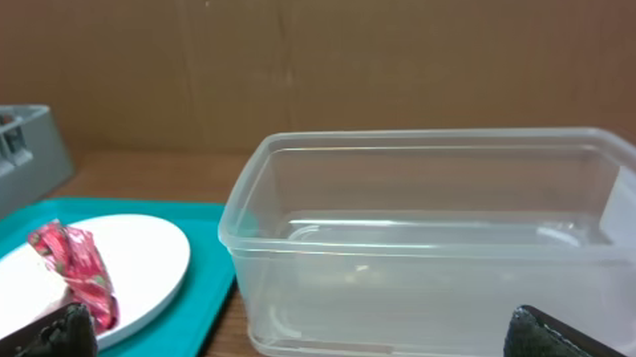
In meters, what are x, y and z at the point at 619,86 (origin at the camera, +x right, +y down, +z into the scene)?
(0.368, -0.112, 0.537)

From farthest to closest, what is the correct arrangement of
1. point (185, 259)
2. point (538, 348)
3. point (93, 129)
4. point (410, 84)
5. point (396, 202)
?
point (93, 129) > point (410, 84) > point (396, 202) > point (185, 259) > point (538, 348)

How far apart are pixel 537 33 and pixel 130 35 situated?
0.541 metres

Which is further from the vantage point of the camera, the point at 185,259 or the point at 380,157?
the point at 380,157

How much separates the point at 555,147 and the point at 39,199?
612mm

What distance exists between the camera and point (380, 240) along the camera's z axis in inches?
16.84

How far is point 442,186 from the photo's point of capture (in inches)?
17.28

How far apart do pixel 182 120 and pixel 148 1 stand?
0.175 meters

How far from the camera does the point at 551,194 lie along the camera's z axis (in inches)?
16.89

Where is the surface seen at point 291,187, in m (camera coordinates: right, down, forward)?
(-0.028, 0.009, 0.446)

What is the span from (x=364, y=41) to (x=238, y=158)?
0.820 ft

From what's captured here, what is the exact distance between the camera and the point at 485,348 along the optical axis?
11.67 inches

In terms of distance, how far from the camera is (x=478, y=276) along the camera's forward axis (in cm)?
26.2

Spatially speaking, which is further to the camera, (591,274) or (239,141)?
(239,141)

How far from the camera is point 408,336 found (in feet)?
0.976

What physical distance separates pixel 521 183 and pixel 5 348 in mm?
439

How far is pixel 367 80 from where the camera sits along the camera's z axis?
1.914 feet

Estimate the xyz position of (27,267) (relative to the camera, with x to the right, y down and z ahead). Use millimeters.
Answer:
(-279, 85, 399)

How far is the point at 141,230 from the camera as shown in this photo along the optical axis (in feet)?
1.443

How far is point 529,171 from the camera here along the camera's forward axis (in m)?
0.421

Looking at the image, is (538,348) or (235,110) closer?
(538,348)

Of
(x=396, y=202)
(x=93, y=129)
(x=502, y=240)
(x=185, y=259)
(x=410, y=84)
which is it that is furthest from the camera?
(x=93, y=129)

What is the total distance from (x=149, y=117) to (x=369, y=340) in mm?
515
